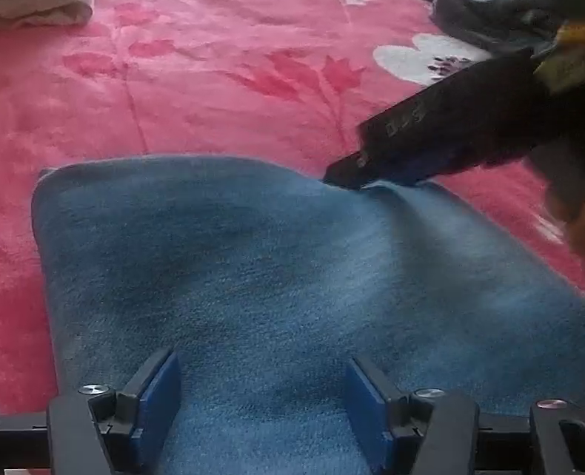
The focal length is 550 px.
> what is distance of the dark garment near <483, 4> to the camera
65.0 centimeters
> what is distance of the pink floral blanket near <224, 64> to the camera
46.2 centimeters
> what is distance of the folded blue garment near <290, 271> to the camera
18.7 centimeters
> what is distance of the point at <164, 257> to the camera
18.2 centimeters
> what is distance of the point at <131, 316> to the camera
16.2 centimeters
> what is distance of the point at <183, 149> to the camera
34.2 centimeters
